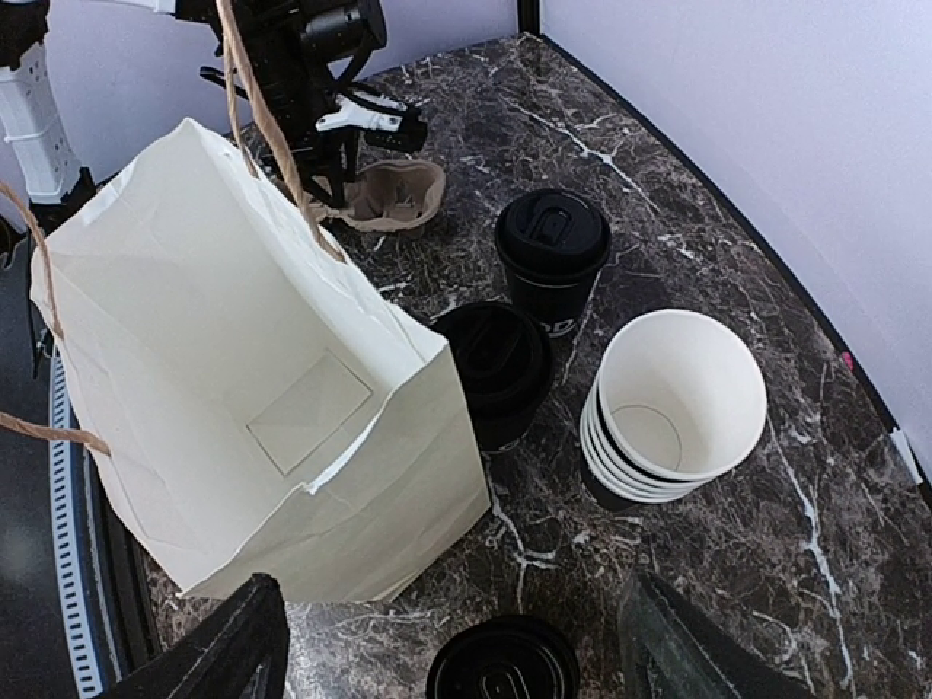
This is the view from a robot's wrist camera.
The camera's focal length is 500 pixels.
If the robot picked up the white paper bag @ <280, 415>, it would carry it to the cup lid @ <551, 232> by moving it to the right in the frame.
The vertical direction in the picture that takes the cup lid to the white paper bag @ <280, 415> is down.
